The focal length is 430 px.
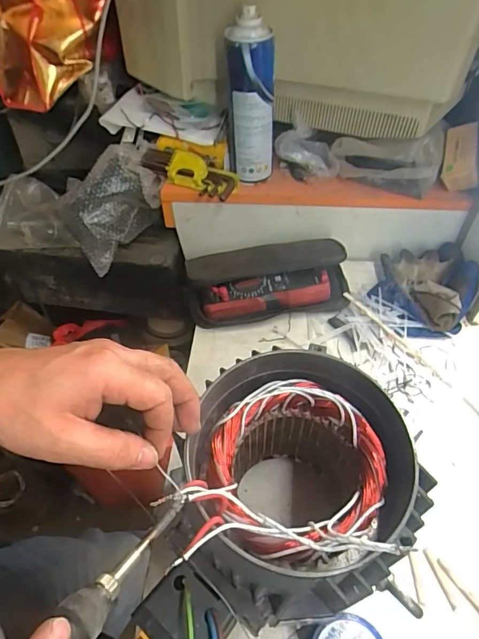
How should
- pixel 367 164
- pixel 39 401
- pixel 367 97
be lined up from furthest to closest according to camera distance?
pixel 367 164, pixel 367 97, pixel 39 401

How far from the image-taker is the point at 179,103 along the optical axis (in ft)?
2.168

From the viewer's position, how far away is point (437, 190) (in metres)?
0.622

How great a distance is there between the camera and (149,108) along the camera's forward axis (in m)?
0.685

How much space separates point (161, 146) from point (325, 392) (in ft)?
1.662

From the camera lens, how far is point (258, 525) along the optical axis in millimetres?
286

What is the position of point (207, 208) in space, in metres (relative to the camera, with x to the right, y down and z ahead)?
(-0.050, -0.173, 0.666)

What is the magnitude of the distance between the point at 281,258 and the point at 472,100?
0.353 meters

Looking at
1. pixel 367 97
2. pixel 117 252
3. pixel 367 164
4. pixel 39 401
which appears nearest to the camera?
pixel 39 401

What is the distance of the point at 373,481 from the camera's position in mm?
323

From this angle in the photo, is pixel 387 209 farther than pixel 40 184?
No

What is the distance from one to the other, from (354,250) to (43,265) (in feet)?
1.839

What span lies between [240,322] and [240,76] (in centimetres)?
32.3

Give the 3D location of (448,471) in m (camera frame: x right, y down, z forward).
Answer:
(0.238, 0.174, 0.488)

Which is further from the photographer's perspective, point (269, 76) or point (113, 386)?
point (269, 76)

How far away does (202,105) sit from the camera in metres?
0.688

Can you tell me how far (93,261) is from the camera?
72.3 cm

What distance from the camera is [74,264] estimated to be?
76.9 cm

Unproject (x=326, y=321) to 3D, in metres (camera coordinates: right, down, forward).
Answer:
(0.127, 0.003, 0.623)

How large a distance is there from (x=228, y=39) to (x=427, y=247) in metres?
0.423

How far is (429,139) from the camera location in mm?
569

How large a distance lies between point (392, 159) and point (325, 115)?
113mm

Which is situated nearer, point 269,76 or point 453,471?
point 453,471
